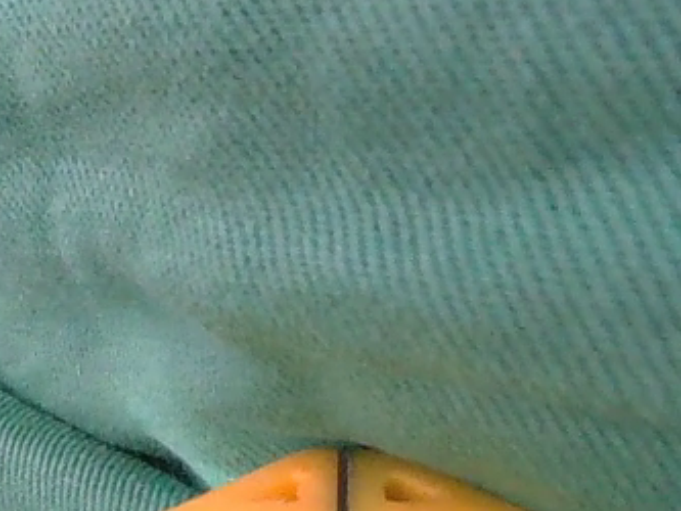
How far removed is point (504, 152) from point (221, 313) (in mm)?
34

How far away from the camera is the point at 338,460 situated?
8.8cm

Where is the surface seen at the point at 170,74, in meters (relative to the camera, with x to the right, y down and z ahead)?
(-0.016, -0.017, 0.075)

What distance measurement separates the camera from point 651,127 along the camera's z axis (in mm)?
54

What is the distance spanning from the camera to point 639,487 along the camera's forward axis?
2.56 inches

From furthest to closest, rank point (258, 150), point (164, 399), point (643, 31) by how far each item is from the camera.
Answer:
point (164, 399), point (258, 150), point (643, 31)

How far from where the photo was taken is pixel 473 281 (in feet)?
0.206

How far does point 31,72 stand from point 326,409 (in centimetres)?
4.9

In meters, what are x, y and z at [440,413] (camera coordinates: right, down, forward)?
(0.009, 0.014, 0.073)

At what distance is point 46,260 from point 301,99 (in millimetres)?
50

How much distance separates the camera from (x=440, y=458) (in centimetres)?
7.7

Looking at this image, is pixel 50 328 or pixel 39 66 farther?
pixel 50 328

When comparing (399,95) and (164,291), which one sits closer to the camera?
(399,95)

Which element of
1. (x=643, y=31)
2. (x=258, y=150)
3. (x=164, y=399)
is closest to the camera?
(x=643, y=31)

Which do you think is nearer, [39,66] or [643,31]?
[643,31]

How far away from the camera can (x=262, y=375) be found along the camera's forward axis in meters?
0.085

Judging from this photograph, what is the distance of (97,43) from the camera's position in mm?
78

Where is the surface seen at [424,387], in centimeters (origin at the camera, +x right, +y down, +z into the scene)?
(0.7, 1.2, 7.3)

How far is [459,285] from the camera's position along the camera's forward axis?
0.064 m

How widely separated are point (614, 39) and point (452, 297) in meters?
0.023

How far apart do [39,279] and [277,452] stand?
4.1cm

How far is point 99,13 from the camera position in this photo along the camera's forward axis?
0.076 metres

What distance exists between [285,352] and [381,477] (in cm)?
1.7
